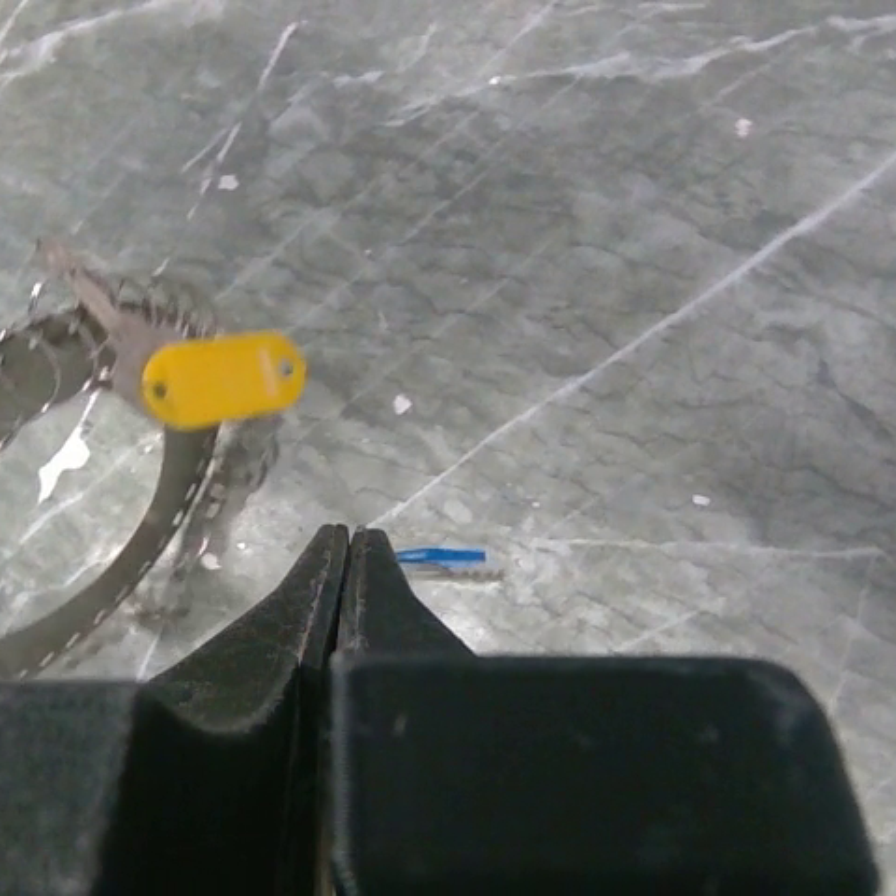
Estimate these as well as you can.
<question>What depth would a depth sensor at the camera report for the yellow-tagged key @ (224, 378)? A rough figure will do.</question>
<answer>It's roughly 21 centimetres from the lens.</answer>
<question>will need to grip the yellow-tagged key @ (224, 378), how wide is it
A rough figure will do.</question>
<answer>2 centimetres</answer>
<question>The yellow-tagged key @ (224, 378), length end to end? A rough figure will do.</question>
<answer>Roughly 5 centimetres.</answer>
